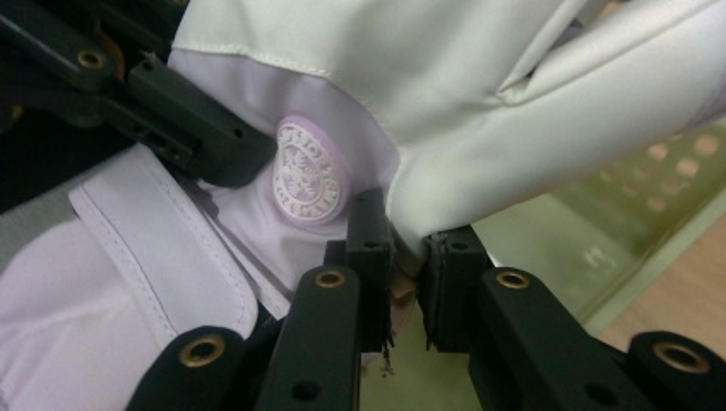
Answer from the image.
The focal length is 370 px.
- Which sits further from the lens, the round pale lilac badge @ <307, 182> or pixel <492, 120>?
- It would be the round pale lilac badge @ <307, 182>.
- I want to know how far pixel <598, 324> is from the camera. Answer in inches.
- Maybe 6.0 inches.
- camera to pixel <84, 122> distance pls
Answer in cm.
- Roughly 9.2 centimeters.
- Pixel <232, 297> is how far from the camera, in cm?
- Roughly 10.2 centimeters.
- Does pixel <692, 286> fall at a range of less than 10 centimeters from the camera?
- No.
